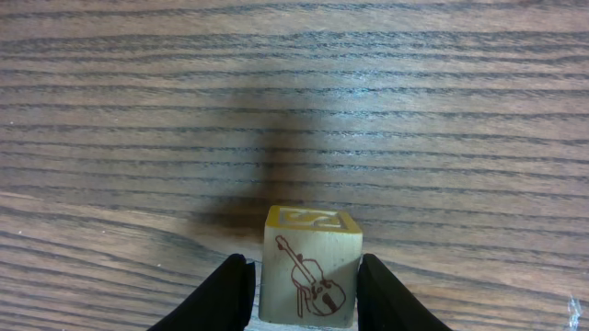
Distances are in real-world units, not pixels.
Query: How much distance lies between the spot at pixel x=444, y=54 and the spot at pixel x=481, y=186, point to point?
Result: 5.4 centimetres
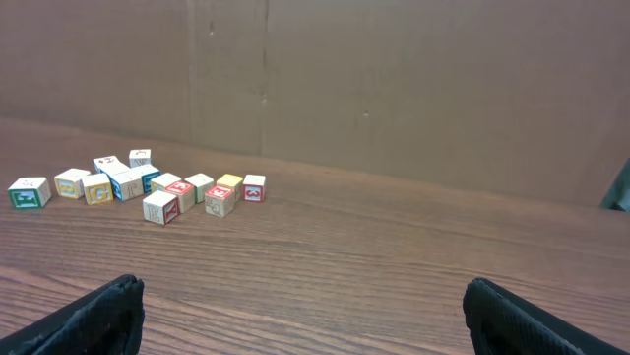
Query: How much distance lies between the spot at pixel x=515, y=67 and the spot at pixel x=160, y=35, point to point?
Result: 61.6 centimetres
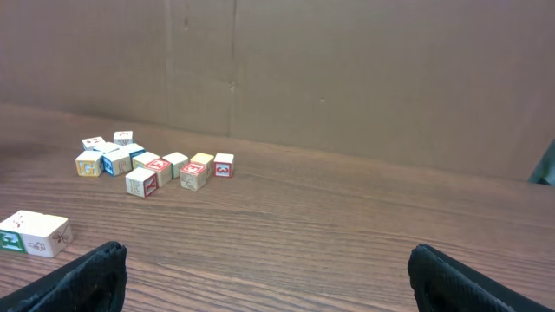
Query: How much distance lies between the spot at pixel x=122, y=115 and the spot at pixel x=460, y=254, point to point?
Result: 71.2 centimetres
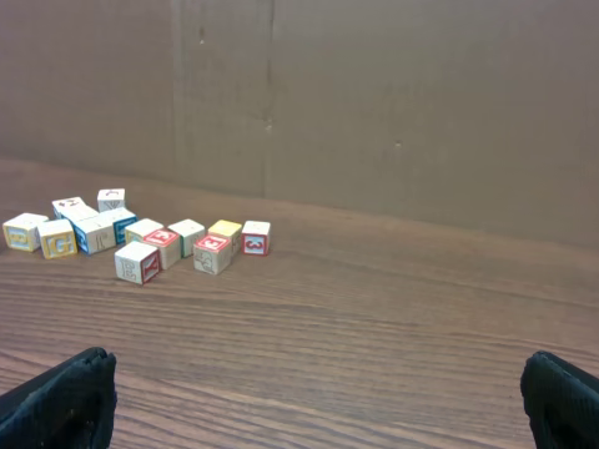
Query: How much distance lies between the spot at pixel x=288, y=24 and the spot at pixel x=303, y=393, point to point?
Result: 45.7 centimetres
